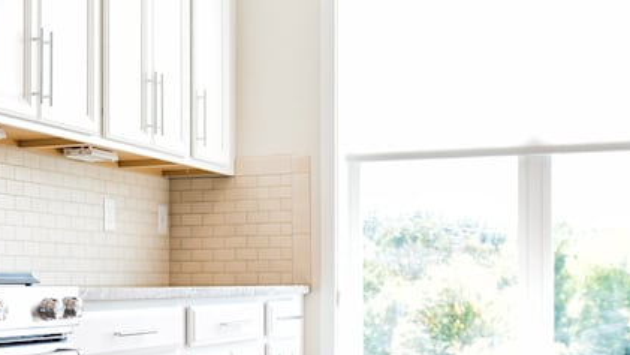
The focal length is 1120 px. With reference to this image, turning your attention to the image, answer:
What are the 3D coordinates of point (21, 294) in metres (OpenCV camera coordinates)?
(-0.64, 0.25, 2.40)

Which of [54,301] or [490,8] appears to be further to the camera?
[490,8]

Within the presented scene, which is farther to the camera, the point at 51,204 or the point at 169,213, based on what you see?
the point at 169,213

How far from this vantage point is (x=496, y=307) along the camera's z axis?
429cm

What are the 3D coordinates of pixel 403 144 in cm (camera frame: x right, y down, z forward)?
(34, -13, 442)

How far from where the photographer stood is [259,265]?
450 centimetres

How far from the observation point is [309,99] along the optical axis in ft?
14.7

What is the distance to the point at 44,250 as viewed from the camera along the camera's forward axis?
11.9ft

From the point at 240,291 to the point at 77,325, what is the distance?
111 cm

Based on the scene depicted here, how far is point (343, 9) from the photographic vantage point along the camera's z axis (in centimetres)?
453

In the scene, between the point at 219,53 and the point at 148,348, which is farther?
the point at 219,53

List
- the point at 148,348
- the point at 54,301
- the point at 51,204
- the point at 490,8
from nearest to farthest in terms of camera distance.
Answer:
the point at 54,301 < the point at 148,348 < the point at 51,204 < the point at 490,8

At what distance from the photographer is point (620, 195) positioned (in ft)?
13.7

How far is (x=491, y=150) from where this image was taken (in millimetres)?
4297

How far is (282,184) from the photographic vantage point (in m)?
4.48

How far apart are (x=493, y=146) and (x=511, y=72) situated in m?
0.28

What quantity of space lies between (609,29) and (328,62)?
1048mm

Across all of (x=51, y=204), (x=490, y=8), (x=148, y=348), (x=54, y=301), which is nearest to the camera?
(x=54, y=301)

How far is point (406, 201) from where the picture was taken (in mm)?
4436

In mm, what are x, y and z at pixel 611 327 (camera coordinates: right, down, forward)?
(1066, 543, 4160)

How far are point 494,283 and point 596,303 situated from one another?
369 millimetres

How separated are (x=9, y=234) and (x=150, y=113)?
2.09 ft

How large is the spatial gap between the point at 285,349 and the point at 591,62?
154 centimetres
